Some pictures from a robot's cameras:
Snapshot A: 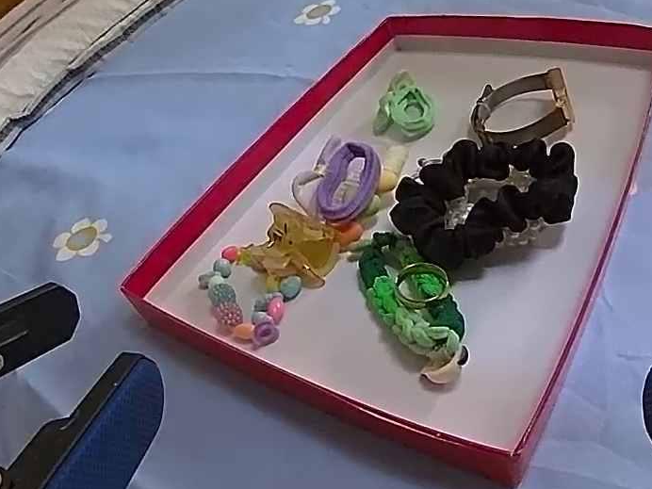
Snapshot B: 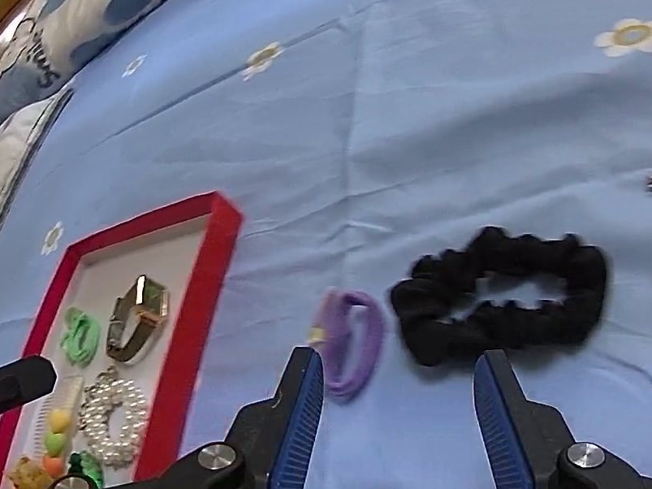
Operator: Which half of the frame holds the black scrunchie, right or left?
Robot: right
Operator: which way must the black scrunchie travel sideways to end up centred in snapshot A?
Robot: left
